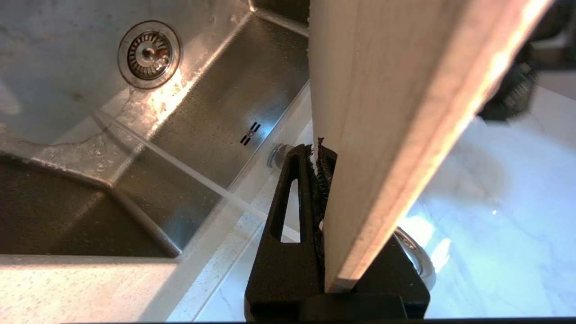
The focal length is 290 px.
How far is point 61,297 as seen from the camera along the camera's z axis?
0.307 meters

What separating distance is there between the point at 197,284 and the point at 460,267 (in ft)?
1.666

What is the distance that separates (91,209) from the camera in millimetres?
489

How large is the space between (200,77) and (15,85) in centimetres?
29.5

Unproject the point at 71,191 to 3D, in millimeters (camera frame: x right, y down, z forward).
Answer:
(-354, 45, 468)

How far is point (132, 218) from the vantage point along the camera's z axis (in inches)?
20.26

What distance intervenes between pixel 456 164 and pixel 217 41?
1.855ft

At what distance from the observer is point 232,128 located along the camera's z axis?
560mm

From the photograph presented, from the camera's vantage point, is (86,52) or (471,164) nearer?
(86,52)

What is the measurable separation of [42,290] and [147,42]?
1.232 feet

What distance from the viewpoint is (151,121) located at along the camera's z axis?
0.549 metres

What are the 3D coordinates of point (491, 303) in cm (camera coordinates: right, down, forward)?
(36.6, 25.3, 52.2)

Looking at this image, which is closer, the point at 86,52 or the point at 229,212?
the point at 86,52

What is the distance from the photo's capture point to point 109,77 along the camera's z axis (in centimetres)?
44.7

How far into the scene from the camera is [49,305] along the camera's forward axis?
0.300 m

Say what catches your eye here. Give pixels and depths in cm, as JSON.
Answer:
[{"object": "steel sink", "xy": [215, 112], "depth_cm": 57.1}]

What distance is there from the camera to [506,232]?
1.840 ft
